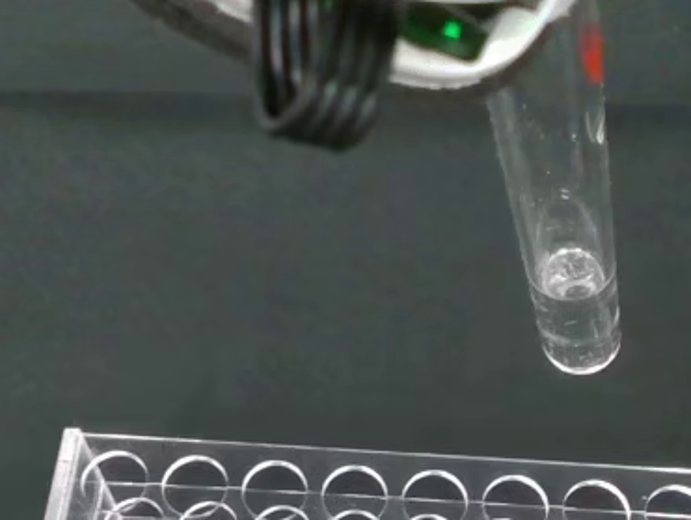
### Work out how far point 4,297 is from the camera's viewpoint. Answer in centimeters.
~45.8 cm

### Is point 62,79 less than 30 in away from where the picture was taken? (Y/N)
Y

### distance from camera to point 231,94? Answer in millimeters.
~518 mm

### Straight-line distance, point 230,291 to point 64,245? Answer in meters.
~0.073 m

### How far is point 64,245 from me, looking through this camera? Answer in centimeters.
~47.3 cm

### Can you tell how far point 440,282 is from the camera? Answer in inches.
~18.1 in

